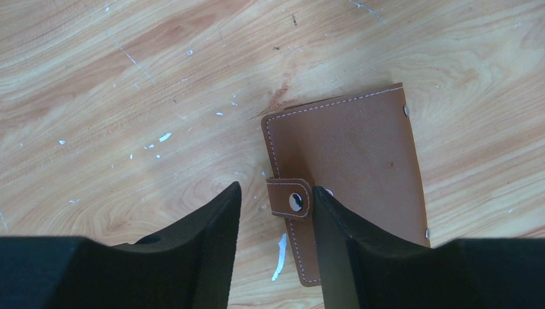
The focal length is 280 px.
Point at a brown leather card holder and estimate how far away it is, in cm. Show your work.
Pixel: (339, 141)
Endpoints: (270, 203), (419, 170)
Size in the image = sqrt((419 - 270)^2 + (203 - 170)^2) = 153 px
True size: about 8.5 cm
Depth = focal length * true size / size in the image = 280 * 8.5 / 153 = 15.6 cm
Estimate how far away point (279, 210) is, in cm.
15.5
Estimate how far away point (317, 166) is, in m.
0.154
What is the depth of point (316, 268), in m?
0.162
